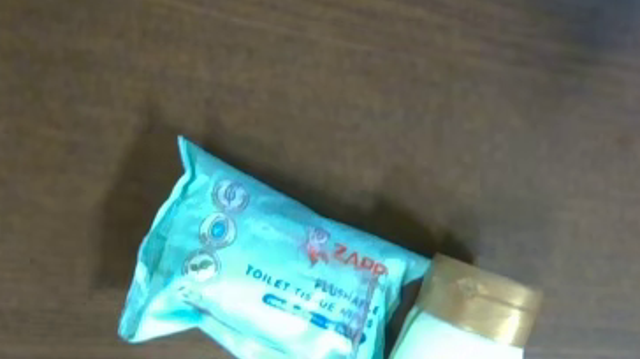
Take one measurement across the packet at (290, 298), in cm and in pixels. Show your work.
Physical span ≈ 10.4 cm
Edges: (148, 236), (382, 339)
Apparent span = √((382 - 148)² + (339 - 236)²) = 256 px
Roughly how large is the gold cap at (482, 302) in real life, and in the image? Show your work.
Physical span ≈ 4.9 cm
Edges: (424, 281), (534, 322)
Apparent span = √((534 - 424)² + (322 - 281)²) = 117 px
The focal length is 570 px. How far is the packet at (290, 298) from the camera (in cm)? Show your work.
Distance = focal length × physical span / apparent span = 570 × 10.4 / 256 = 23.2 cm
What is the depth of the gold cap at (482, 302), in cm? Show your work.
Distance = focal length × physical span / apparent span = 570 × 4.9 / 117 = 23.9 cm
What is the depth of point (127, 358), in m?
0.247
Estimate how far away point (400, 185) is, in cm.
26.4
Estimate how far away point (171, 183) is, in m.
0.243
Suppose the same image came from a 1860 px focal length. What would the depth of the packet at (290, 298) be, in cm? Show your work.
Distance = focal length × physical span / apparent span = 1860 × 10.4 / 256 = 75.6 cm
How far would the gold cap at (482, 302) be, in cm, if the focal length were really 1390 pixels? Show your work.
Distance = focal length × physical span / apparent span = 1390 × 4.9 / 117 = 58.2 cm
